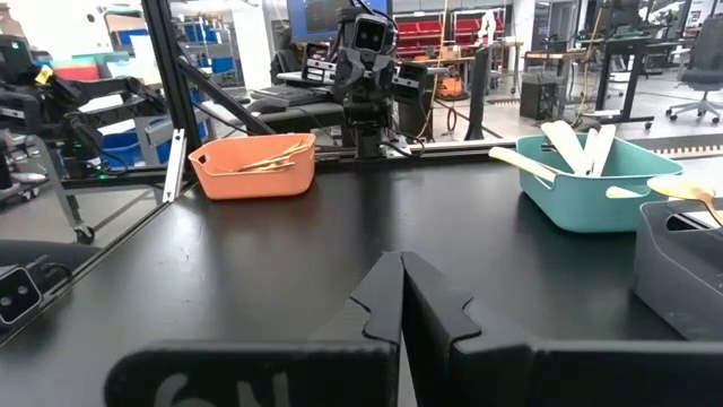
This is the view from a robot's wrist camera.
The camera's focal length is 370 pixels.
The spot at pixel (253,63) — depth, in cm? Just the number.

351.4

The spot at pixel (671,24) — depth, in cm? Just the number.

373.7

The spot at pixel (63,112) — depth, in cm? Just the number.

79.1

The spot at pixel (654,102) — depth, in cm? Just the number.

418.1

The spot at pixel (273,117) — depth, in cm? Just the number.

117.1

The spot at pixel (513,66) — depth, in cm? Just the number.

426.4

